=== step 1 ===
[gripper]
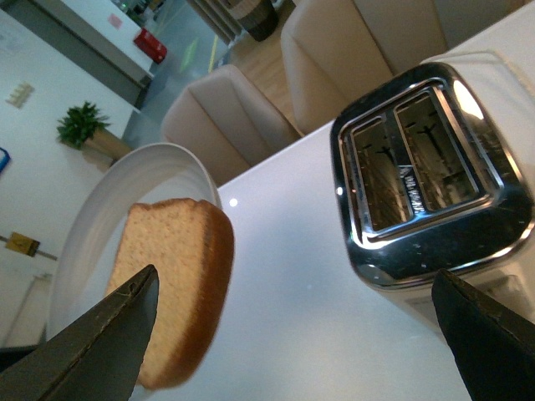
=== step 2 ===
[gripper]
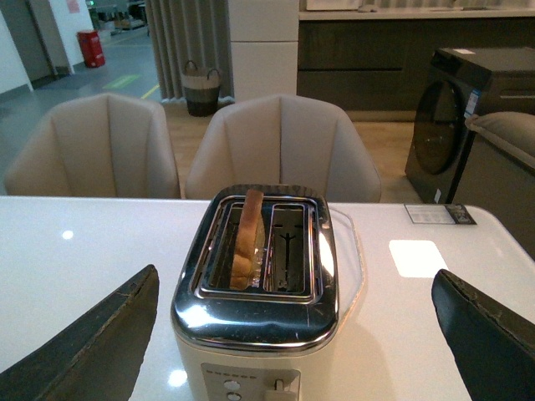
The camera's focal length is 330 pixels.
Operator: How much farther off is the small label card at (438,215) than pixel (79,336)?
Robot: 666mm
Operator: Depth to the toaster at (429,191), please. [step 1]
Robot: 300mm
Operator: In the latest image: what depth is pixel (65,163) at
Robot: 963mm
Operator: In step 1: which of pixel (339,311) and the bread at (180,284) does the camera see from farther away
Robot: Pixel (339,311)
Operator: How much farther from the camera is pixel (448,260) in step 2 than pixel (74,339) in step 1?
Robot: 552mm
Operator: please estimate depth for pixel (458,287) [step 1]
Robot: 90mm
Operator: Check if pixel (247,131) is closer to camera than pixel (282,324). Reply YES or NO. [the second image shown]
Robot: NO
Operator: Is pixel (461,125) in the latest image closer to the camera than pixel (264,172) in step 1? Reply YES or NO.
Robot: NO
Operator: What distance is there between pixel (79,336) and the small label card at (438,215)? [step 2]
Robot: 787mm
